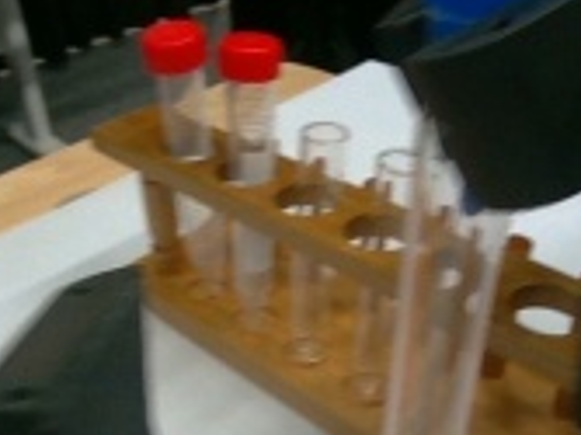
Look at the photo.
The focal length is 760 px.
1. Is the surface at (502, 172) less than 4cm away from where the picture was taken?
No.
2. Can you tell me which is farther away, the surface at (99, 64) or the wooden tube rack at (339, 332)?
The surface at (99, 64).
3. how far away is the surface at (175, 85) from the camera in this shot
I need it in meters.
0.267m.
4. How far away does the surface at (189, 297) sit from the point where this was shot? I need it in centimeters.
32.9cm.
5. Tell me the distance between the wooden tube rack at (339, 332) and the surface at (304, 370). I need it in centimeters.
2.6cm.
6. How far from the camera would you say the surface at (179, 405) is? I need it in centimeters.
29.6cm.
